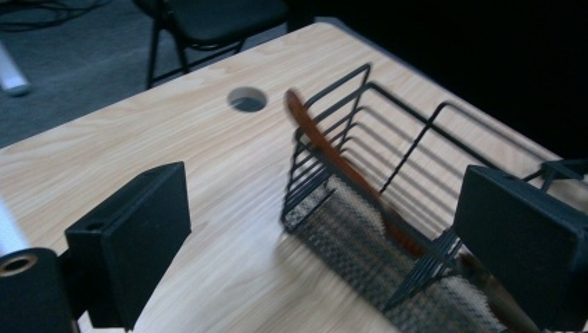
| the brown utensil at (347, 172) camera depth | 6.4 inches |
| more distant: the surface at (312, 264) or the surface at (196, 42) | the surface at (196, 42) |
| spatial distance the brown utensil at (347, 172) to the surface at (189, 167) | 7.6 inches |
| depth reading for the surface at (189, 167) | 11.9 inches |
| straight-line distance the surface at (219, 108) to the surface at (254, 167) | 3.8 inches |
